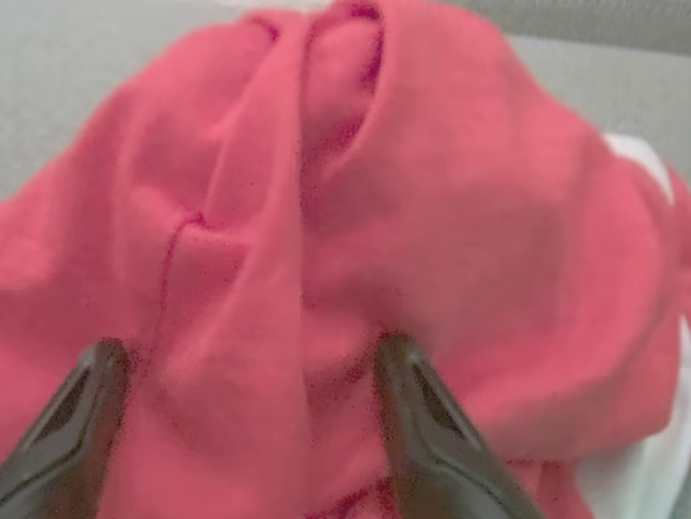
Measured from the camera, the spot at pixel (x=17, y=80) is 30.2 centimetres away.
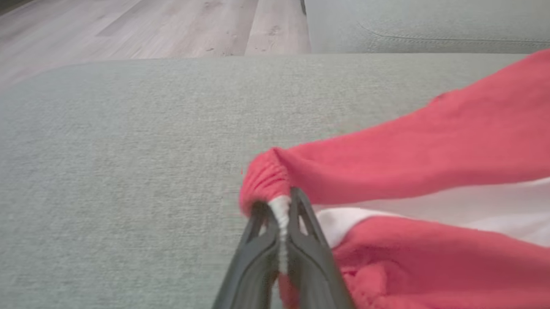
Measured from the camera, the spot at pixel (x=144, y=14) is 164.6 centimetres away.
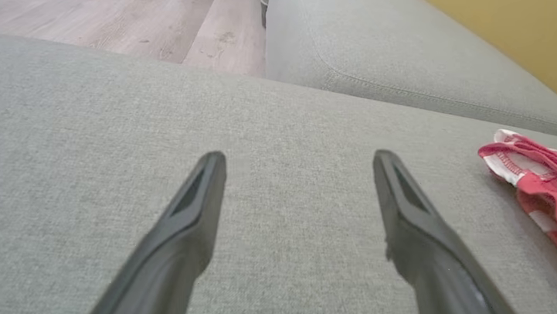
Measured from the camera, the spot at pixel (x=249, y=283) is 17.9 centimetres away.
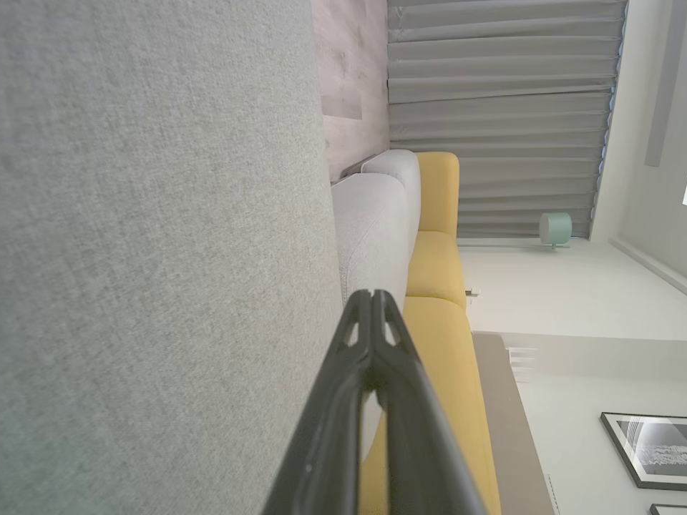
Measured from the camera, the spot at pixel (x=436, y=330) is 146.2 centimetres away.
